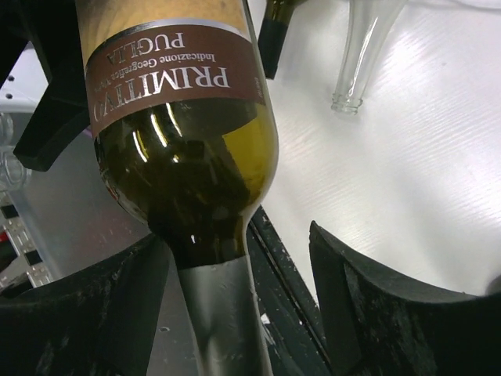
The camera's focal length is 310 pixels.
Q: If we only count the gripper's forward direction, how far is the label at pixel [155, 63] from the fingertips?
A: 12 millimetres
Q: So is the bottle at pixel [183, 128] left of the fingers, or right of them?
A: left
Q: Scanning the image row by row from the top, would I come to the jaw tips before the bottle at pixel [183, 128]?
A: no
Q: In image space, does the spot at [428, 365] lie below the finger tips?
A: yes
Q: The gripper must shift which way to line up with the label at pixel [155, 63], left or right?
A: left
